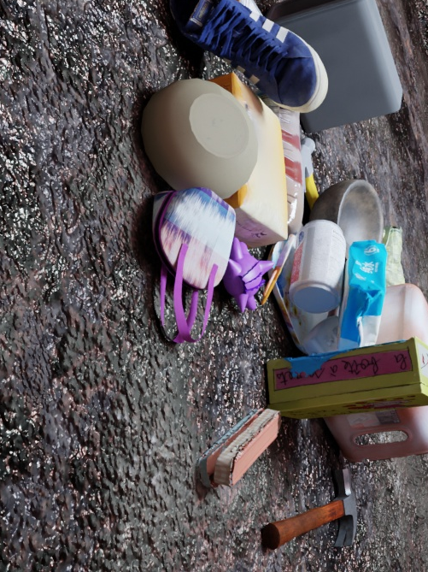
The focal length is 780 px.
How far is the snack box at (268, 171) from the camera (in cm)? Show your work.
Edges: (234, 73), (255, 247)
Actual span ≈ 23.7 cm
Span in pixels = √((255 - 234)² + (247 - 73)²) = 175 px
Distance from the camera = focal length · actual span / span in pixels = 780 · 23.7 / 175 = 105.6 cm
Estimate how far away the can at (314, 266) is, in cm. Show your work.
Edges: (323, 219), (311, 313)
Actual span ≈ 14.5 cm
Span in pixels = √((323 - 311)² + (313 - 219)²) = 95 px
Distance from the camera = focal length · actual span / span in pixels = 780 · 14.5 / 95 = 119.1 cm
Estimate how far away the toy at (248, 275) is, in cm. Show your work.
Edges: (236, 237), (241, 312)
Actual span ≈ 9.8 cm
Span in pixels = √((241 - 236)² + (312 - 237)²) = 75 px
Distance from the camera = focal length · actual span / span in pixels = 780 · 9.8 / 75 = 101.9 cm
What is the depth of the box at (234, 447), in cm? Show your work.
Edges: (203, 484), (279, 411)
Actual span ≈ 12.7 cm
Span in pixels = √((279 - 203)² + (484 - 411)²) = 105 px
Distance from the camera = focal length · actual span / span in pixels = 780 · 12.7 / 105 = 94.3 cm
